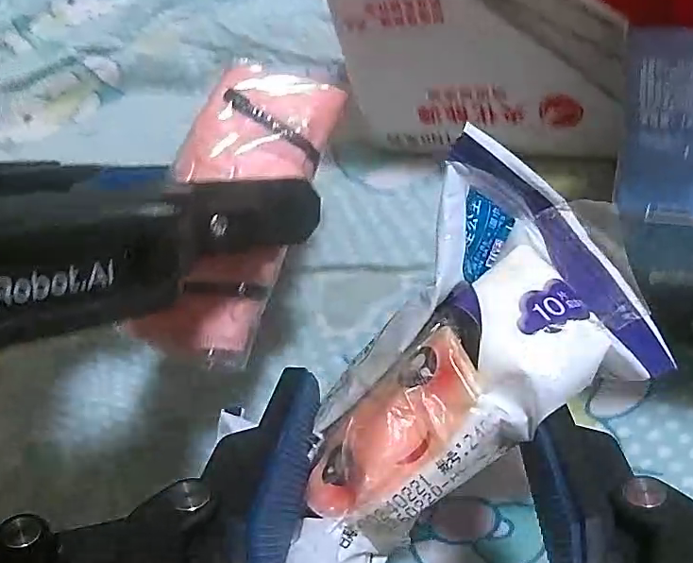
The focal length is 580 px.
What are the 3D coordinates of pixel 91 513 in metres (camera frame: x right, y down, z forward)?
(-0.090, 0.081, 0.178)

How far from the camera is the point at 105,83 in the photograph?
34.3 centimetres

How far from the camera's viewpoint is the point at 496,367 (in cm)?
9.7

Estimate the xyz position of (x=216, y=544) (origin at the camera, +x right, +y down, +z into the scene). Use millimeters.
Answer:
(-19, 37, 75)

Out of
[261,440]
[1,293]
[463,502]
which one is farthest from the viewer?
[463,502]

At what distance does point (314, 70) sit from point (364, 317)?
15.0 centimetres

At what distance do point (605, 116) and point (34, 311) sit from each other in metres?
0.182

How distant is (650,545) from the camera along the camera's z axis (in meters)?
0.064

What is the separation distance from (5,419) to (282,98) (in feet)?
0.576

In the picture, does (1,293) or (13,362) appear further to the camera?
(13,362)

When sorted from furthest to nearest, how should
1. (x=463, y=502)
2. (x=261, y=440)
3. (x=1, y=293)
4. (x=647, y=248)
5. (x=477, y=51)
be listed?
1. (x=477, y=51)
2. (x=463, y=502)
3. (x=647, y=248)
4. (x=261, y=440)
5. (x=1, y=293)

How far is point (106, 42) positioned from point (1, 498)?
0.297m

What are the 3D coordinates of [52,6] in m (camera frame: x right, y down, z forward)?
(-0.270, -0.233, 0.429)

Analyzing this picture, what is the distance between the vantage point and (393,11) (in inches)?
7.15

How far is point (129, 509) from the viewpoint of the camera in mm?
174

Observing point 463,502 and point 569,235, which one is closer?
point 569,235

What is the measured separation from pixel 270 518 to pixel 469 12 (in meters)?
0.159

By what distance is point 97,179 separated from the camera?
16.3 cm

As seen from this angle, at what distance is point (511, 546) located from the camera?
0.139 metres

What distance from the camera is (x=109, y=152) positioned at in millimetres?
293

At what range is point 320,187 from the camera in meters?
0.234

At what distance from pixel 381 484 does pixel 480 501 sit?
64 mm

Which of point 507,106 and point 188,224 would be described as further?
point 507,106
